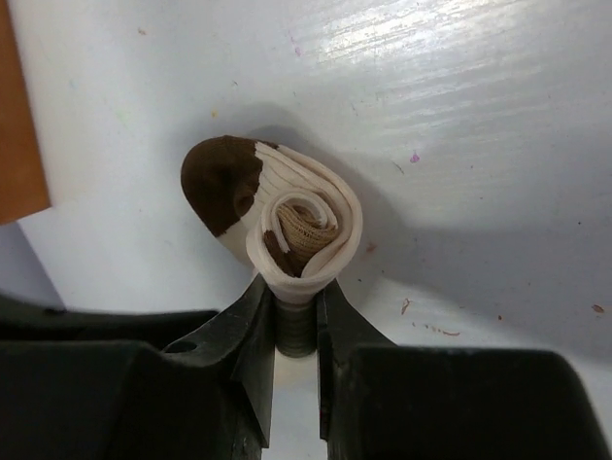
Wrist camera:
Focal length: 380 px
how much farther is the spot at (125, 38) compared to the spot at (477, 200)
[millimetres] 77 mm.
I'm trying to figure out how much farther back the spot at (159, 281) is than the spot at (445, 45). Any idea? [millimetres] 202 mm.
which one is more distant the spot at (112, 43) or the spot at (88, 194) The spot at (88, 194).
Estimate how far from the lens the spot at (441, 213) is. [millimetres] 123 mm.
